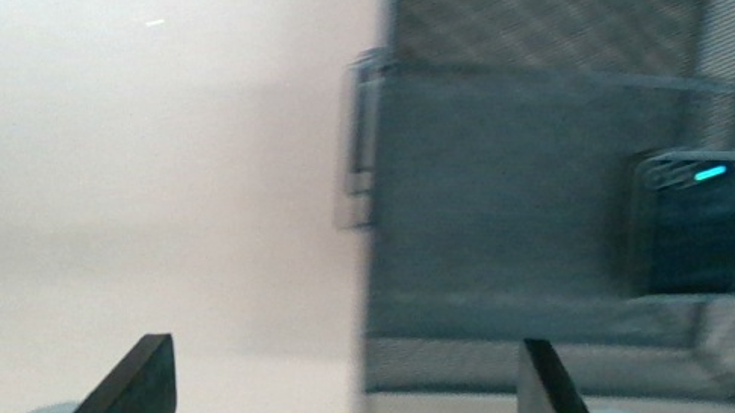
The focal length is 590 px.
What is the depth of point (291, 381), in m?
0.476
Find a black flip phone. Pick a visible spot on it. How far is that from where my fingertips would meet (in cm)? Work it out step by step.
Where the fingertips would meet: at (352, 353), depth ≈ 16.4 cm
Black flip phone: at (697, 223), depth ≈ 31.2 cm
Forward = object depth - fingertip depth = 31.2 - 16.4 = 14.8 cm
Right of the fingertips ≈ 17.5 cm
Down from the fingertips ≈ -1.5 cm
Distance = √(forward² + right² + down²) = √(14.8² + 17.5² + (-1.5)²) = 23.0 cm
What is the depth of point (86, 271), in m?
0.451
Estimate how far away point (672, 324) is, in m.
0.426
